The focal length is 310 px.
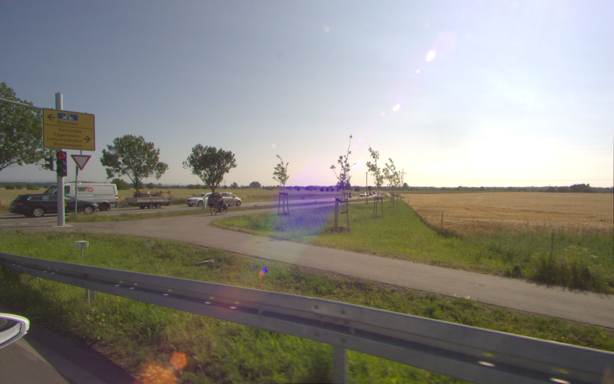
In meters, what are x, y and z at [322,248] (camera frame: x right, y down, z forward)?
(0.57, 1.88, 12.25)

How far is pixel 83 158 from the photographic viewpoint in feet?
50.7

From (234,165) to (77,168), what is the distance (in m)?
42.1

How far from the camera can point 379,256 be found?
36.8ft

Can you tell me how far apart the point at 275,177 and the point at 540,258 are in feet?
64.6

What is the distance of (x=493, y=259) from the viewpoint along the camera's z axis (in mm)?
11515

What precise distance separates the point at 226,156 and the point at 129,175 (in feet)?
52.0

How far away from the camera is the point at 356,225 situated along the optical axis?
1893 centimetres

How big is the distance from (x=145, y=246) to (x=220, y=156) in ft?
145

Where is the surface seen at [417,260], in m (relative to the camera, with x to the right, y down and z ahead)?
(3.83, 2.08, 10.94)

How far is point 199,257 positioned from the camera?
385 inches

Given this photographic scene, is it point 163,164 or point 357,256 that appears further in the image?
point 163,164

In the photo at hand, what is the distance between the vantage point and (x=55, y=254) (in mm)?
7700

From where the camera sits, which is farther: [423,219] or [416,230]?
[423,219]

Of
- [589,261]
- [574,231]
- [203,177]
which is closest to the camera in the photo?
[589,261]

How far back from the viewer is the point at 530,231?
15.7 m

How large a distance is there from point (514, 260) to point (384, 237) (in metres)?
5.70

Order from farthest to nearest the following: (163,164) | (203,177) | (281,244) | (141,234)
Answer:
(203,177)
(163,164)
(141,234)
(281,244)

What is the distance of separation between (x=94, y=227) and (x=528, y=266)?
17.8 meters

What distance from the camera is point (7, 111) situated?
3346 centimetres

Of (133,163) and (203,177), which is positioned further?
(203,177)

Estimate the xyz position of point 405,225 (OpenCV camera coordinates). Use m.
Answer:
(6.67, 1.83, 21.31)

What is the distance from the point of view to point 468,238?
15.1m
